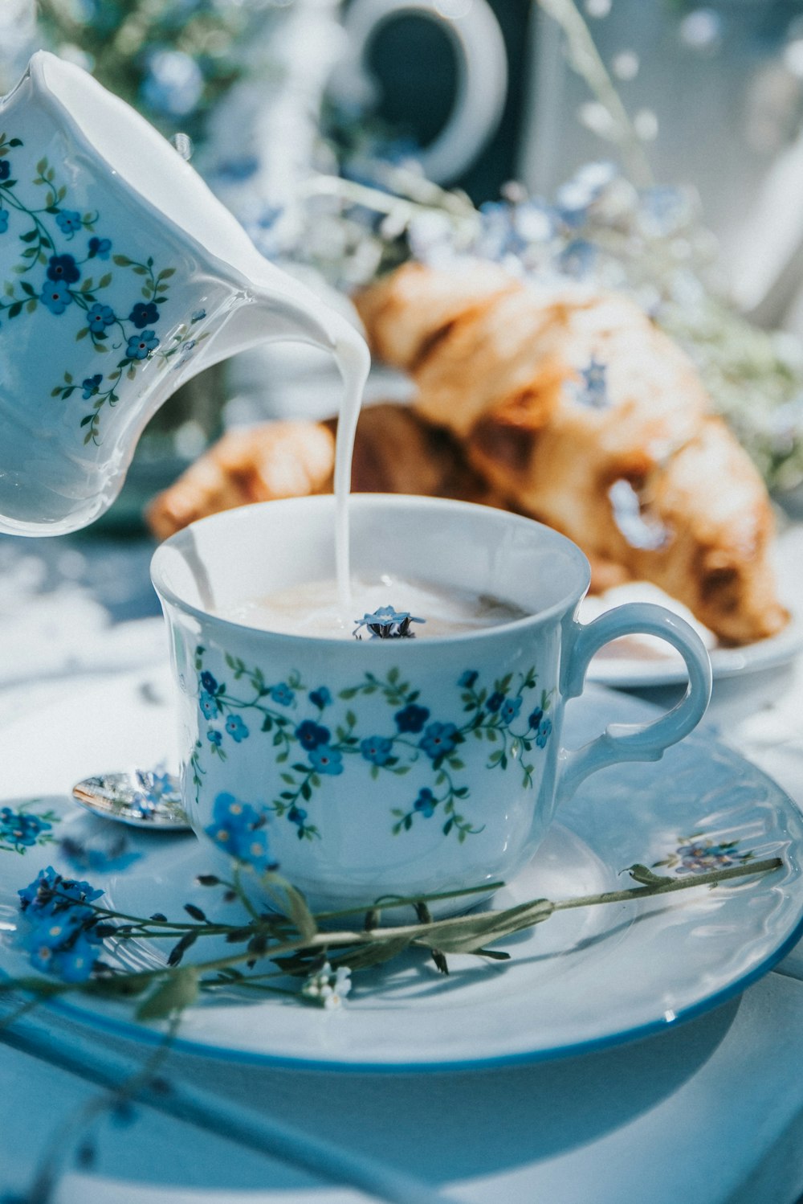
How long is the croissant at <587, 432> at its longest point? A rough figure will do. 6 inches
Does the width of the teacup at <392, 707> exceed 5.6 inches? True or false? False
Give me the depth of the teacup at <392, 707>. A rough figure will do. 13 inches
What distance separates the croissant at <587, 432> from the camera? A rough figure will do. 21 inches
